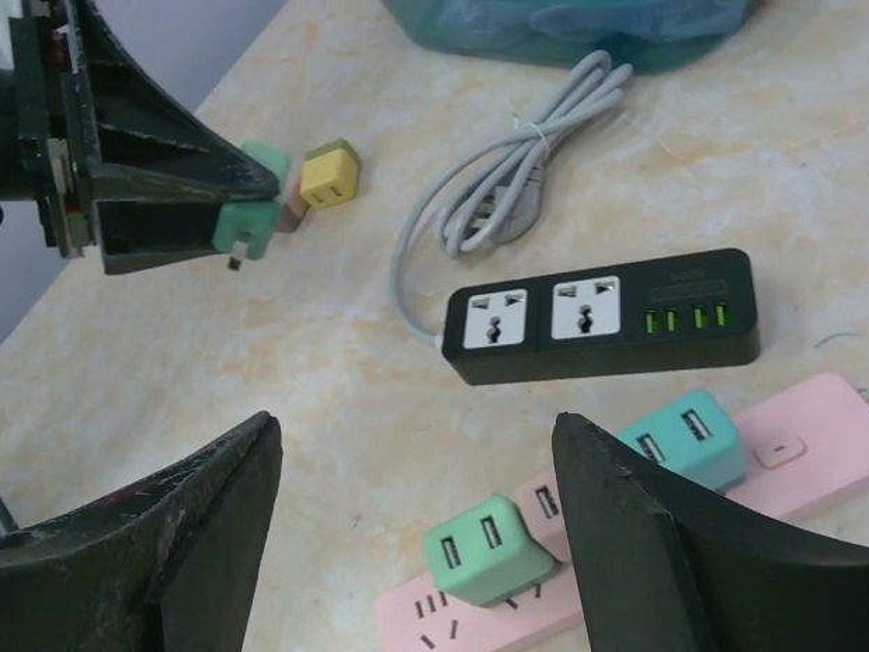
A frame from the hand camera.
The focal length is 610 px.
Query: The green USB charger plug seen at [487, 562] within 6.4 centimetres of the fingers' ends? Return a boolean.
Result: false
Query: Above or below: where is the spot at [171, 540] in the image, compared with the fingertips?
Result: below
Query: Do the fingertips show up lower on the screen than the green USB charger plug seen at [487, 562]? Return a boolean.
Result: false
